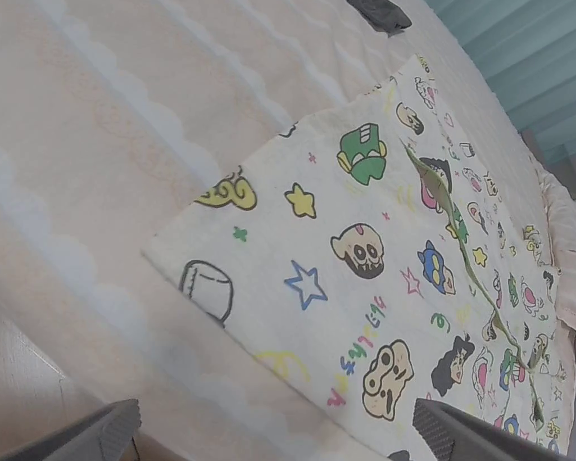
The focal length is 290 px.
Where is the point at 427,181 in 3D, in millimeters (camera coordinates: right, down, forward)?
(129, -47, 255)

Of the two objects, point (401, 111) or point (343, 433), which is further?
point (401, 111)

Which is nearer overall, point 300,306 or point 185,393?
point 185,393

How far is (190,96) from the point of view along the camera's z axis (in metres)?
0.155

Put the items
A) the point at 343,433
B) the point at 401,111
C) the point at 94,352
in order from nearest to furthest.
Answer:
the point at 94,352 → the point at 343,433 → the point at 401,111

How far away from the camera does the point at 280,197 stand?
16.4cm

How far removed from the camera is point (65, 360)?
0.097 metres

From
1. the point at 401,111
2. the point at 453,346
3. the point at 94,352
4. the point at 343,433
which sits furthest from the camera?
the point at 401,111

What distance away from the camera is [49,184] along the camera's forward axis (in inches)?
4.03

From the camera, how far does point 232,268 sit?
5.31 inches

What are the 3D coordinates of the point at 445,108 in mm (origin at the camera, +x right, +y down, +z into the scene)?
(242, -192, 409)

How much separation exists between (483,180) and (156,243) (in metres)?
0.451

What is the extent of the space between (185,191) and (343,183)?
4.14 inches

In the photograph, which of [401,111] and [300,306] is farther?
[401,111]

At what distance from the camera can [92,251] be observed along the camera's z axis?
4.14 inches

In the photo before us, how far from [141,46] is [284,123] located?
103 mm

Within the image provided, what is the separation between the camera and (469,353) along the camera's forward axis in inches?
8.57

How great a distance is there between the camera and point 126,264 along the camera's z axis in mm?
110

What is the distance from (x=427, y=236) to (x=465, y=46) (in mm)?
1516

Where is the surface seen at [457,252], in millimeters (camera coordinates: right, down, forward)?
(168, 19, 265)

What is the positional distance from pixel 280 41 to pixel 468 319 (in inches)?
11.50

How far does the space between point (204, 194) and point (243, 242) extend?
0.101ft

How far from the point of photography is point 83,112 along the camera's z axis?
0.389 feet
